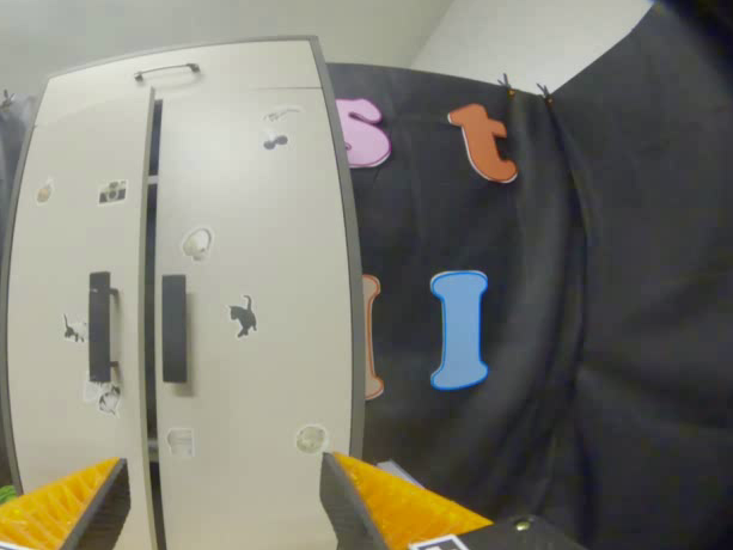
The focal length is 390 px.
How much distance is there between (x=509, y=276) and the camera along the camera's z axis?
0.988m

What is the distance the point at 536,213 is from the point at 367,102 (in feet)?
1.887

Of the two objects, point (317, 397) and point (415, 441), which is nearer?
point (317, 397)

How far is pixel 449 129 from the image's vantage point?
100.6 centimetres

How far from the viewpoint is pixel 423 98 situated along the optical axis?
39.68 inches

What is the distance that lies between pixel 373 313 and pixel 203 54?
71.6cm

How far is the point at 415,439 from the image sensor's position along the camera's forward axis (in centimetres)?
89.3

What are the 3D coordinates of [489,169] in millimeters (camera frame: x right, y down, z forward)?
(369, -329, 1013)

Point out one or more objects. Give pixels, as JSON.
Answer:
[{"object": "shoe cabinet", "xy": [184, 306]}]

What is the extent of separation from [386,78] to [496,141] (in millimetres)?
370

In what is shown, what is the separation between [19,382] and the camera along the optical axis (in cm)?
37.0

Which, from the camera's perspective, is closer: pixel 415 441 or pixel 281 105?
pixel 281 105

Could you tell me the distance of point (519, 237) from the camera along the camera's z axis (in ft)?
3.304

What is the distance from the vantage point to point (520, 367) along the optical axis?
971mm

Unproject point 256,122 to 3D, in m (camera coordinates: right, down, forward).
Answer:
(-0.149, -0.270, 0.532)

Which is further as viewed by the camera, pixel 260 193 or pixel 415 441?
pixel 415 441

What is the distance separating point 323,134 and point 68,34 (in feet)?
6.044

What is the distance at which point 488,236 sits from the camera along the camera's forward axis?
98.7cm
